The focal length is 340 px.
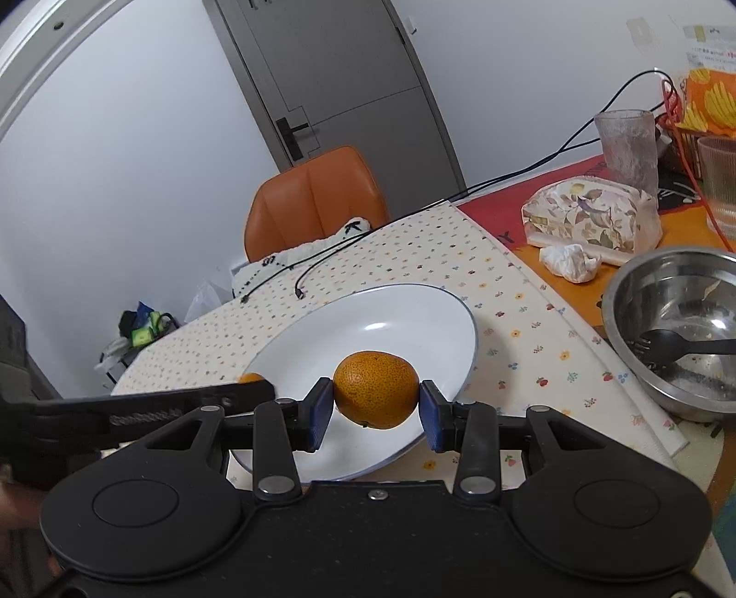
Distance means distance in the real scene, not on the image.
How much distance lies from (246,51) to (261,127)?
441 mm

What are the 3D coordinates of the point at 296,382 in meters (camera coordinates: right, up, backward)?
(-0.076, -0.071, -0.305)

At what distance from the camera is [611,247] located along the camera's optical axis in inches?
10.20

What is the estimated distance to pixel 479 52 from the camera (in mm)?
938

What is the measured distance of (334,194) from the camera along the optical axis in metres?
0.939

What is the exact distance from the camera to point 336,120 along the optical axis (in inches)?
60.93

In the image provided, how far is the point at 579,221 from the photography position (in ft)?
0.925

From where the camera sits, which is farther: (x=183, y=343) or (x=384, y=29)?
(x=384, y=29)

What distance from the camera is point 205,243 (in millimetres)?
1711

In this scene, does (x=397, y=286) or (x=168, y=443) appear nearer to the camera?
(x=168, y=443)

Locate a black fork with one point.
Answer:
(680, 347)

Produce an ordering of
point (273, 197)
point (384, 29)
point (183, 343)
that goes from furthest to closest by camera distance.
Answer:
point (384, 29) → point (273, 197) → point (183, 343)

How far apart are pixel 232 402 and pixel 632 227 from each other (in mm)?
317

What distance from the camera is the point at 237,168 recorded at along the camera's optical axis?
1578 millimetres

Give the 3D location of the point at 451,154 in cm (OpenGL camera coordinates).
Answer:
(39.4, 80.7, -169.4)

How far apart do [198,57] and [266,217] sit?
1203 mm

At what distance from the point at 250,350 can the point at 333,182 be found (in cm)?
65.4

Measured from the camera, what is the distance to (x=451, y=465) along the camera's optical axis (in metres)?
0.188
